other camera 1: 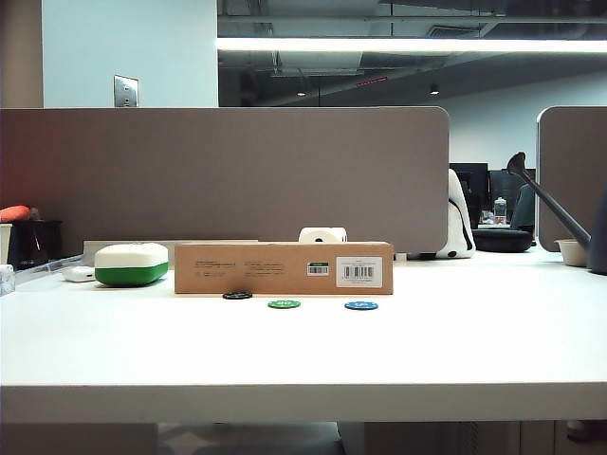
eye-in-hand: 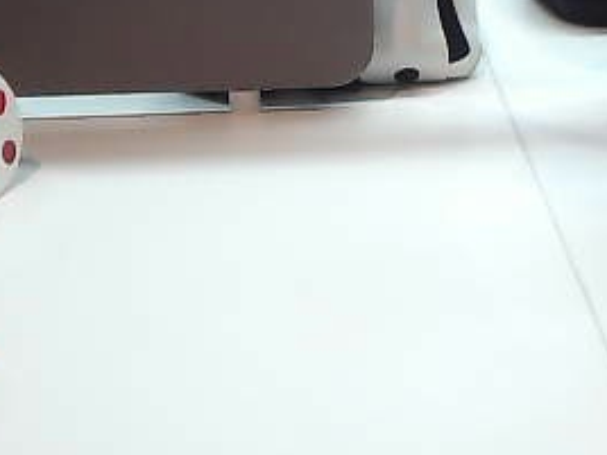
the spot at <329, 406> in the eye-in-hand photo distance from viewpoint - 43.4 centimeters.
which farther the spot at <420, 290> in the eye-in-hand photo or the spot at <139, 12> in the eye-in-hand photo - The spot at <139, 12> in the eye-in-hand photo.
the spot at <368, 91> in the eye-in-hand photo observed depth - 82.0 centimeters.
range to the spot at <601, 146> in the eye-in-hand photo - 68.4 centimeters.
